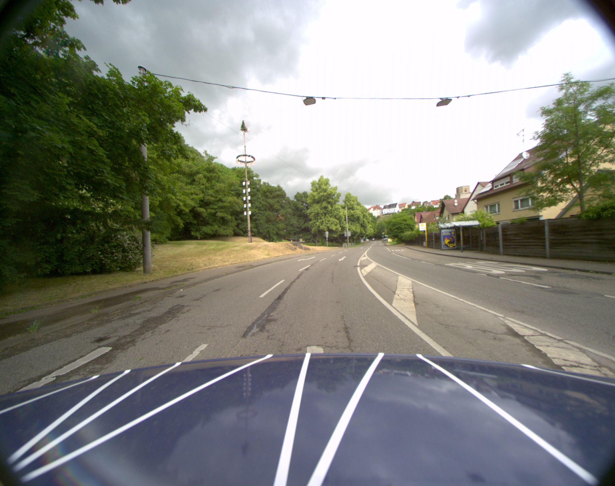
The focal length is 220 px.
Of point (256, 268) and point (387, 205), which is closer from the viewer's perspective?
point (256, 268)

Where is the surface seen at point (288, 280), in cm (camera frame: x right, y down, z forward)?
(-94, 158, 979)

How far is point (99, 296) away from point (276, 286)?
5730 millimetres

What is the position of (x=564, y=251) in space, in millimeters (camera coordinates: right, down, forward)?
(12556, 302, 10597)

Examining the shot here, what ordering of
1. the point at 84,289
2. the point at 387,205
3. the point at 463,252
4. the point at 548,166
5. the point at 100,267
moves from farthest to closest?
the point at 387,205 → the point at 463,252 → the point at 548,166 → the point at 100,267 → the point at 84,289

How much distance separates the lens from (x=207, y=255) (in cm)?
1838

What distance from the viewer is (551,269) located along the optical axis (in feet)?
30.4

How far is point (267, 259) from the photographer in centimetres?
2036

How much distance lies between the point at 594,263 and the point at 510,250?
435 cm

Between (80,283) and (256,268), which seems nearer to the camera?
(80,283)

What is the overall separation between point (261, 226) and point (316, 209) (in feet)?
43.7

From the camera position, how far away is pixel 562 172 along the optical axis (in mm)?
10197

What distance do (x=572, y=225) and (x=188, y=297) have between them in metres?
16.9

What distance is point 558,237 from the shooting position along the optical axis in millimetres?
10809

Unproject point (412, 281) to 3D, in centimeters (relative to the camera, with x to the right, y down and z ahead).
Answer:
(415, 144, 869)

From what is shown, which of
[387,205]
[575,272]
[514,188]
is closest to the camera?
[575,272]

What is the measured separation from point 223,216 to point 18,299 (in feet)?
118

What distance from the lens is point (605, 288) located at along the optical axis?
639cm

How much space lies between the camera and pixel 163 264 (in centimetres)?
1319

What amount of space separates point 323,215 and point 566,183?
1398 inches

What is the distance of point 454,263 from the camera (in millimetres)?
13804

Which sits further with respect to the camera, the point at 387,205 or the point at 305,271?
the point at 387,205

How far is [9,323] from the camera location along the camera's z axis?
4.89 metres
